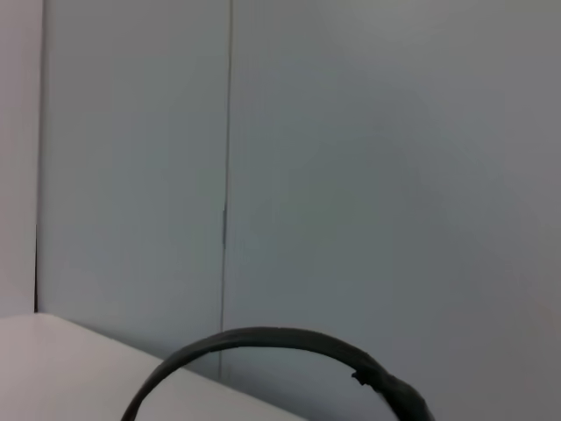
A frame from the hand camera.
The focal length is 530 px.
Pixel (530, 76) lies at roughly 16.5 in from the camera.
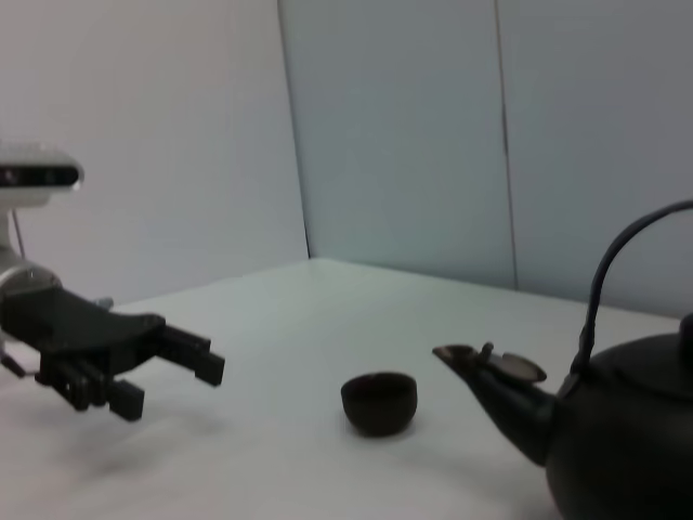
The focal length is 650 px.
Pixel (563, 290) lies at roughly 28.4 in from the camera.
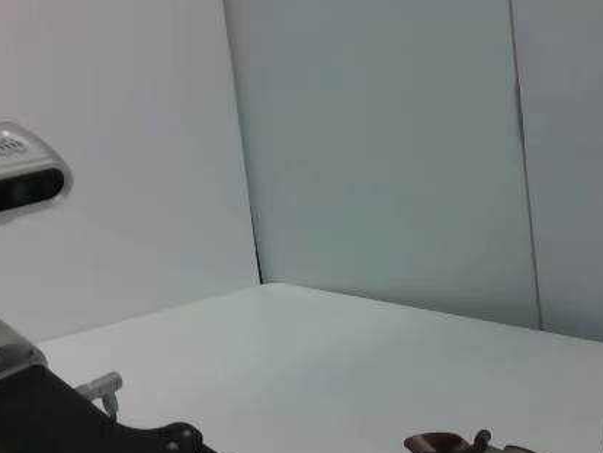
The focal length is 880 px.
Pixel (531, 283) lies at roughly 29.1 in from the camera.
